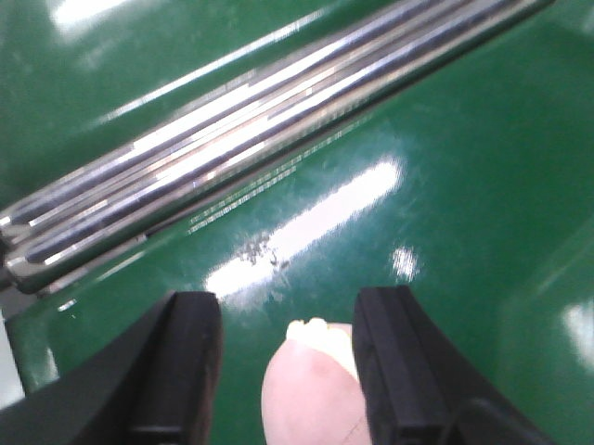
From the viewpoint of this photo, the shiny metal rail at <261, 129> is 35 cm away.
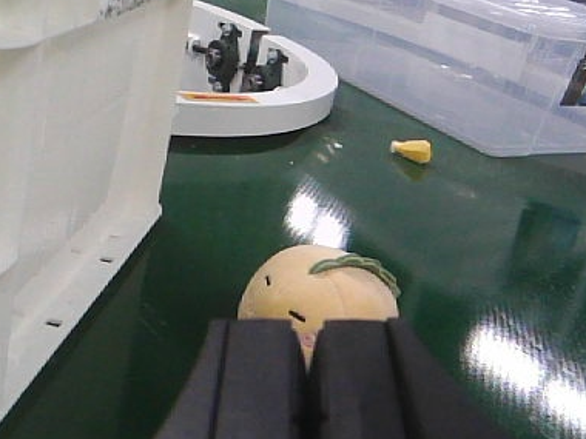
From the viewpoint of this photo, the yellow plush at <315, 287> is 37 cm away.
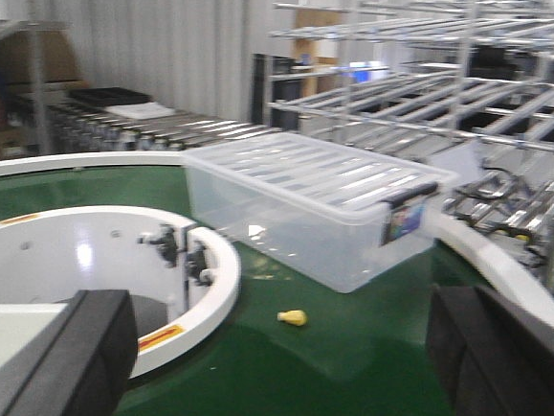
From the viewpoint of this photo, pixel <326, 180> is 102 cm away.
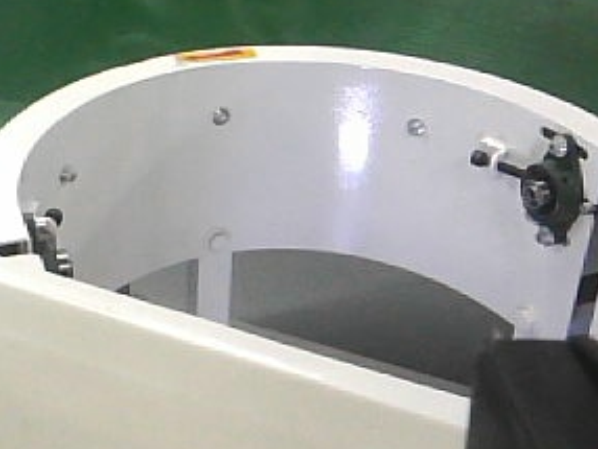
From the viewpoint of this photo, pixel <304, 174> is 113 cm away.
